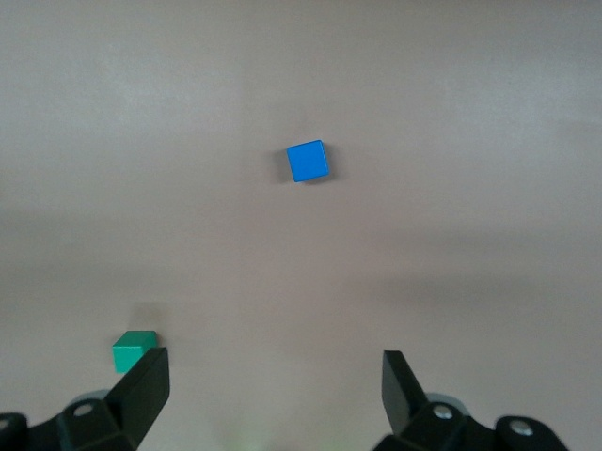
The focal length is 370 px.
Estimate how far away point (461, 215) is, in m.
0.571
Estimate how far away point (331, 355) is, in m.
0.627
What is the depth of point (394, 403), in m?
0.132
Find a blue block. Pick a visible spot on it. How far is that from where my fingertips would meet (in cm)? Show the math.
Where the fingertips would meet: pixel (279, 359), depth ≈ 16.4 cm
Blue block: pixel (308, 162), depth ≈ 50.5 cm
Forward = object depth - fingertip depth = 50.5 - 16.4 = 34.1 cm
Right of the fingertips ≈ 1.7 cm
Down from the fingertips ≈ -15.0 cm
Straight-line distance = √(forward² + right² + down²) = √(34.1² + 1.7² + (-15.0)²) = 37.3 cm
